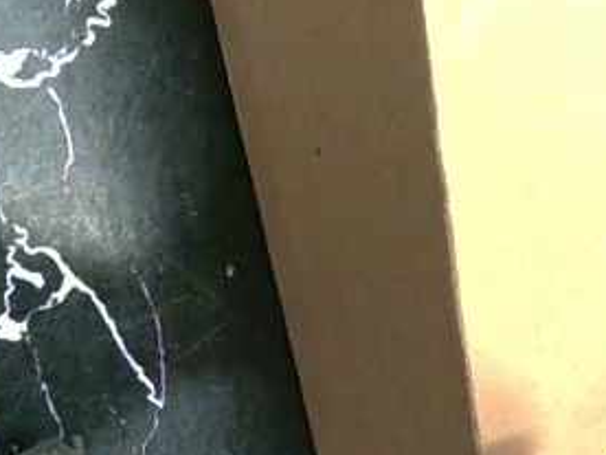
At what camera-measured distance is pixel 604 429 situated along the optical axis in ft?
0.543

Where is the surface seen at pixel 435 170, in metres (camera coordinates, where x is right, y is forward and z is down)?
(0.018, 0.128, -0.007)

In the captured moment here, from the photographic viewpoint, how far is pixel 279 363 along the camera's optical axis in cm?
18.3

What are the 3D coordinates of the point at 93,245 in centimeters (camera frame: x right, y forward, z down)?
(-3.3, 15.3, 0.3)

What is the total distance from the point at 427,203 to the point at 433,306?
1.7cm

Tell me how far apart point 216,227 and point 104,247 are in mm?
22

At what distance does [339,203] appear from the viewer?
0.148 m

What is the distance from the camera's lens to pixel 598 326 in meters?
0.157

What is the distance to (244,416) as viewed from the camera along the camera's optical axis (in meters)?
0.179

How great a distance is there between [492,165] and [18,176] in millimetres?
69

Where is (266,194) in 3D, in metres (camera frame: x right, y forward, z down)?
(-0.006, 0.165, -0.005)

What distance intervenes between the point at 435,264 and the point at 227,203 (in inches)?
1.86

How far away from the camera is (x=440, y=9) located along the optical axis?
121mm

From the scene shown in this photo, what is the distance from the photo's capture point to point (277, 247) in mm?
169

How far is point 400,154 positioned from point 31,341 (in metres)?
0.064

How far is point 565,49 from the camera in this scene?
0.137 m

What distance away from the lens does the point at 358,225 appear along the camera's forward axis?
146 millimetres

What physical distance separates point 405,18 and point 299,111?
0.029 meters
